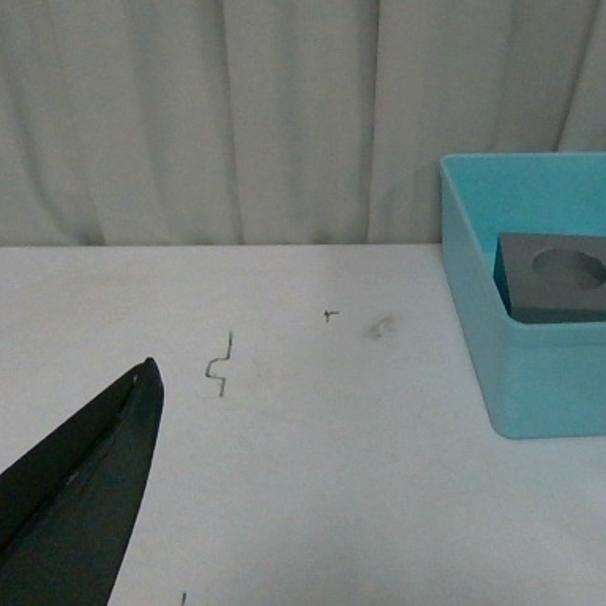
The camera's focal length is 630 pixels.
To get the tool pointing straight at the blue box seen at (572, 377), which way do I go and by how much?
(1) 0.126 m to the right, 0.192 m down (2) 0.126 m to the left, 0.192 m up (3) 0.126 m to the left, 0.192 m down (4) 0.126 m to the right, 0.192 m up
(1) 0.126 m to the right, 0.192 m down
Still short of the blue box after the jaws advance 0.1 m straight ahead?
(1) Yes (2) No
(1) Yes
